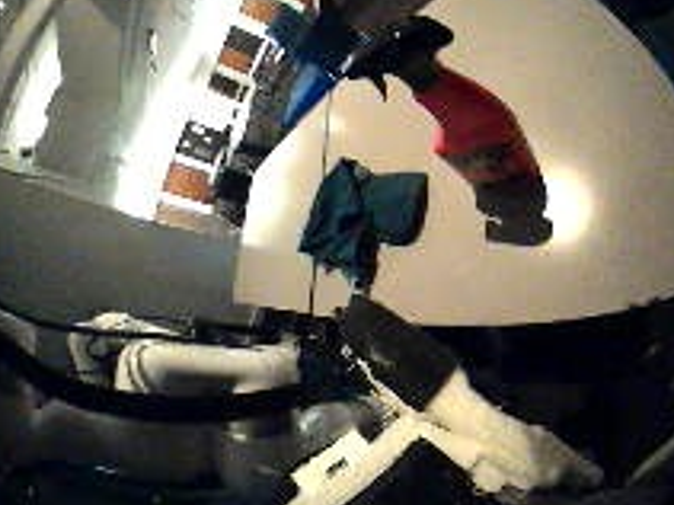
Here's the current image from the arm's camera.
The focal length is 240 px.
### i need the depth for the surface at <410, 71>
0.158 m

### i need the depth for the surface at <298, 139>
1.018 m

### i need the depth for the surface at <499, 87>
0.313 m

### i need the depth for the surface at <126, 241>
1.674 m

